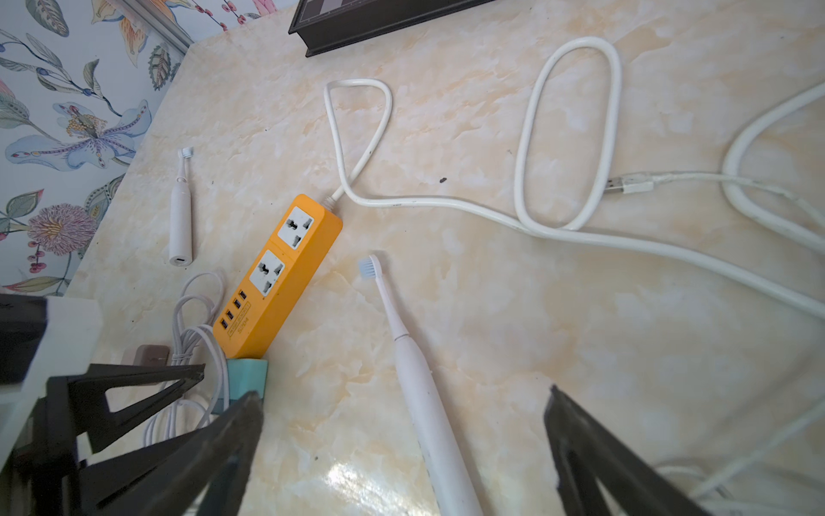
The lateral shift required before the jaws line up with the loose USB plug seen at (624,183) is 15 centimetres right.
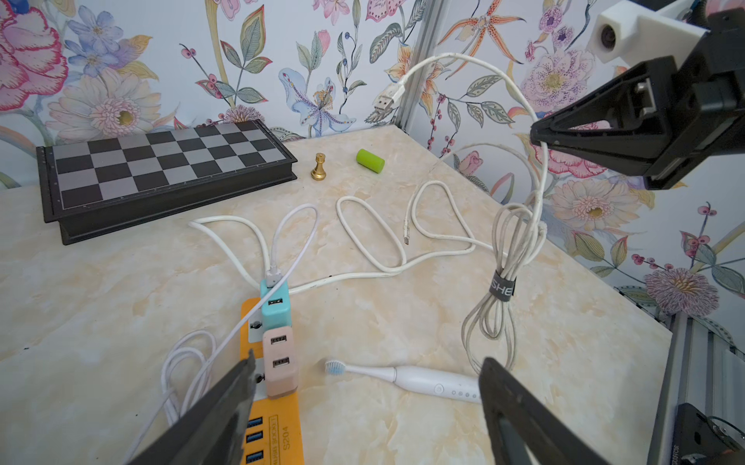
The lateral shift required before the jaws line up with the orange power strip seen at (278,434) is 7 centimetres left.
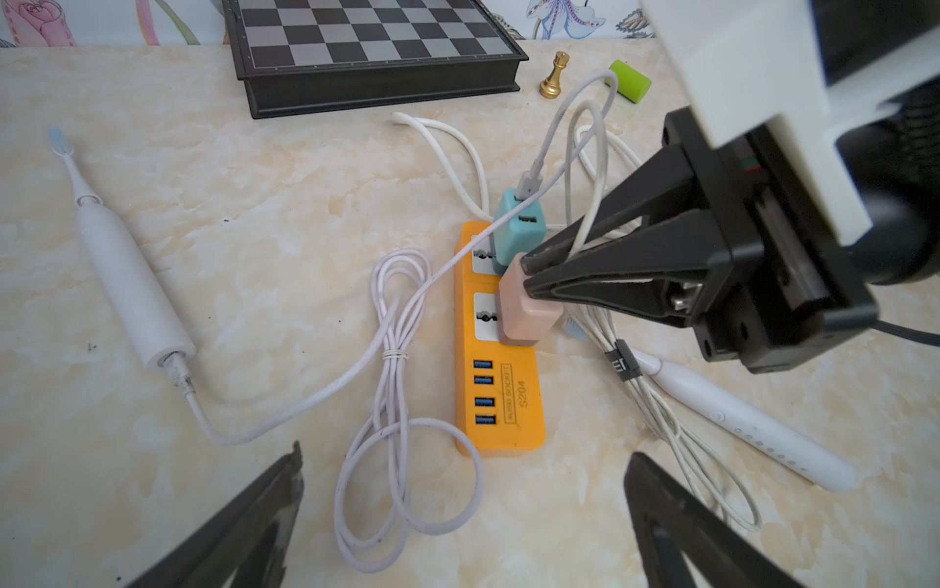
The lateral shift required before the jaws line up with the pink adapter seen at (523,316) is 3 centimetres right.
